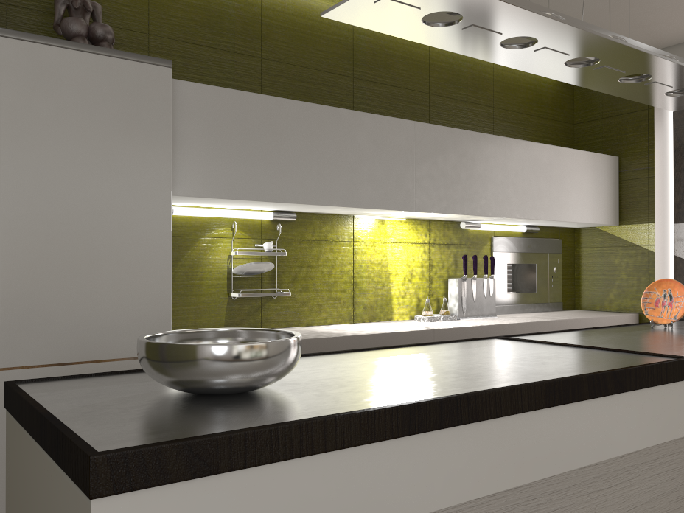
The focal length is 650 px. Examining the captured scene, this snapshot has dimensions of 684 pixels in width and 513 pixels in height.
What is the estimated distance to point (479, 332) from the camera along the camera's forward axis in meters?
3.15

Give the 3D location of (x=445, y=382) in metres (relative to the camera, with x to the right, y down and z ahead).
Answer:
(0.21, 0.26, 1.33)

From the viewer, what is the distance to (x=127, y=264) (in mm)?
2182

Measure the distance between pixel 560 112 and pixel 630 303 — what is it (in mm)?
1313

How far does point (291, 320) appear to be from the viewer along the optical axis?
3080mm

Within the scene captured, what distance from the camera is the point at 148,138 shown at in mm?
2228

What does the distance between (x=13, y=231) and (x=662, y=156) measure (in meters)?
3.59

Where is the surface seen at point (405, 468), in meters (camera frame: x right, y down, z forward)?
(0.11, 0.36, 1.10)

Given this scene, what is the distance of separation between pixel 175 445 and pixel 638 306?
3720mm

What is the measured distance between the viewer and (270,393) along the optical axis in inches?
48.3

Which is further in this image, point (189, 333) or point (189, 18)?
point (189, 18)

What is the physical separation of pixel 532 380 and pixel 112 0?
223 centimetres

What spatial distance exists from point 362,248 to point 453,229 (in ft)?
2.17

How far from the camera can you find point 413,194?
309cm

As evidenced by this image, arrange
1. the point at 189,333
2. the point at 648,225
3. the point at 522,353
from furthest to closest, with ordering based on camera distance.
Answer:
the point at 648,225 → the point at 522,353 → the point at 189,333

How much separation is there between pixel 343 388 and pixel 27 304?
1.21m

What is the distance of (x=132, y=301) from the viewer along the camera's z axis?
219cm

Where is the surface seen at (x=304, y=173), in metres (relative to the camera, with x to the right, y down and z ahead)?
(-0.16, -0.35, 2.74)

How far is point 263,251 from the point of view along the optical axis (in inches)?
118

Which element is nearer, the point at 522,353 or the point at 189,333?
the point at 189,333

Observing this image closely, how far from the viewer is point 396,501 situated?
1089 mm

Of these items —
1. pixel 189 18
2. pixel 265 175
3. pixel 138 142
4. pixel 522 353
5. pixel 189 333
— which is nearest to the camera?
pixel 189 333

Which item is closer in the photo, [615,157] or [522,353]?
[522,353]
